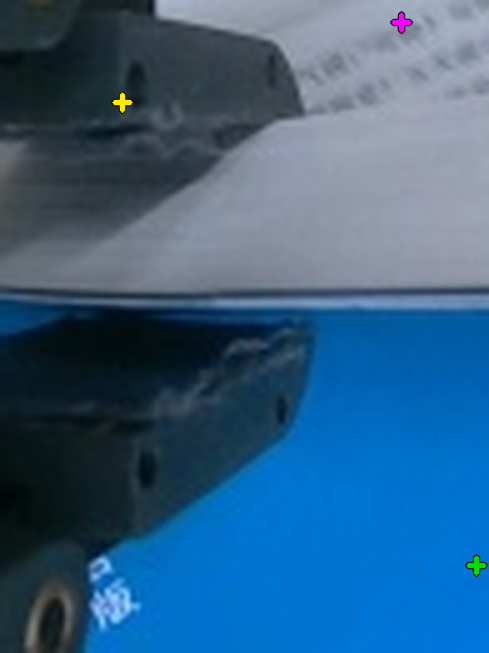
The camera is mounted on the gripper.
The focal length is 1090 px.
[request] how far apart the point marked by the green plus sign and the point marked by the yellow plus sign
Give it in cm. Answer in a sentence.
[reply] The direct distance between the point marked by the green plus sign and the point marked by the yellow plus sign works out to 14.1 centimetres.
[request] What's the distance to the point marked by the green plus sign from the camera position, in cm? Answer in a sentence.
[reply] From the lens, the point marked by the green plus sign is about 19.5 centimetres away.
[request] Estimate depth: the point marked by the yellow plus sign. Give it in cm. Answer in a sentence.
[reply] Measured from the camera, the point marked by the yellow plus sign is 7.5 centimetres away.
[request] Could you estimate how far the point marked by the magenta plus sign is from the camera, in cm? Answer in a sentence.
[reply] The distance from the camera to the point marked by the magenta plus sign is 15.4 centimetres.
